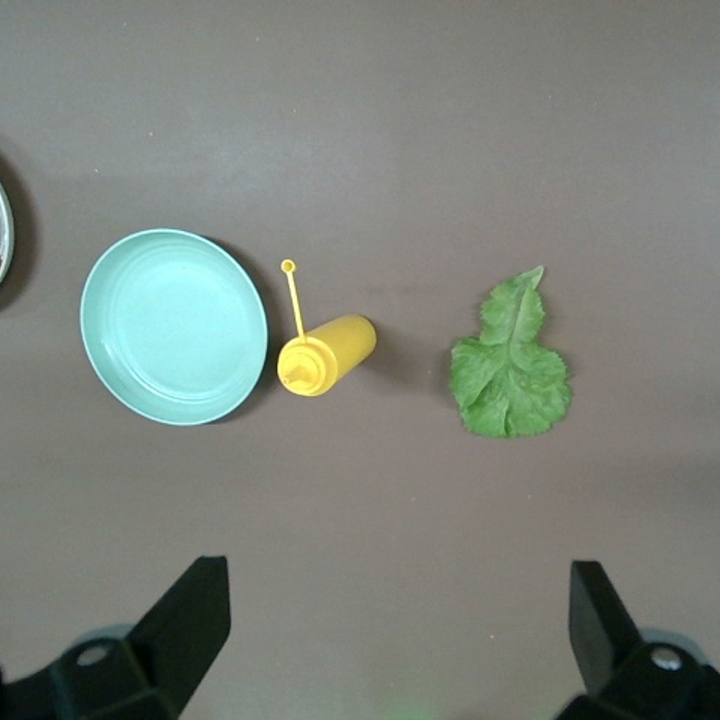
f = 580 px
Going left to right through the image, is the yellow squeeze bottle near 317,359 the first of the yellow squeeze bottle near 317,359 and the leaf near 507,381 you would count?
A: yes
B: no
A
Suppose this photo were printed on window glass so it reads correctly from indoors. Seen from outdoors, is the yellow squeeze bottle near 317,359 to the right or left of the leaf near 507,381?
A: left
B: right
B
